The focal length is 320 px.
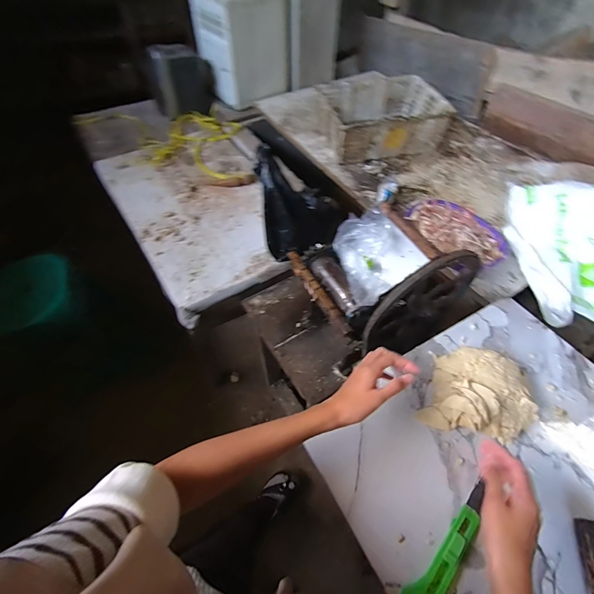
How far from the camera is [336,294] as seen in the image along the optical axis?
0.65 metres

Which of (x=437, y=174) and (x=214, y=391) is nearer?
(x=437, y=174)

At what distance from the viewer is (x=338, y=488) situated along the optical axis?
0.44 m

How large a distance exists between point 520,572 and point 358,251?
1.702ft

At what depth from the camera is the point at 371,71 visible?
175.4cm

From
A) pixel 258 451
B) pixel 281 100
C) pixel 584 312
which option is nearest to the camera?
pixel 258 451

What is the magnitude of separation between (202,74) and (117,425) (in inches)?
61.73

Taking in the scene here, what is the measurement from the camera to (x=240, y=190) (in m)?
1.23

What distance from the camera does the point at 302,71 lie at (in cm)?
159.0

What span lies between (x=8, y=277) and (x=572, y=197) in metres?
1.62

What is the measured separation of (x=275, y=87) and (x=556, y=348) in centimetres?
155.7

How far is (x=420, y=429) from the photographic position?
1.614ft

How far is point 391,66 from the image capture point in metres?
1.71

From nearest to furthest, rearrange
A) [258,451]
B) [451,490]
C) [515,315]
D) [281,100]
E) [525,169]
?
[258,451] → [451,490] → [515,315] → [525,169] → [281,100]

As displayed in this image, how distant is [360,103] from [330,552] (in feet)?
5.62

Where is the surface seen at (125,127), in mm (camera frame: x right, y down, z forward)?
(-788, -782, 1494)

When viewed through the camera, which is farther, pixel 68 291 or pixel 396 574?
pixel 68 291

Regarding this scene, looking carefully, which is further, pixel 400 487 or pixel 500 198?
pixel 500 198

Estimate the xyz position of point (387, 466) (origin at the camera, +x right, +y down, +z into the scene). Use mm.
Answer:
(131, 244, 468)

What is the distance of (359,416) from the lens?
0.40 m

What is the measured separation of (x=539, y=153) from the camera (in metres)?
1.34

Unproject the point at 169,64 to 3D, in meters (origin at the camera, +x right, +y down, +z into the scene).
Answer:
(-0.547, -0.999, 1.394)

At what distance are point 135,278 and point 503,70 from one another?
1.67 m
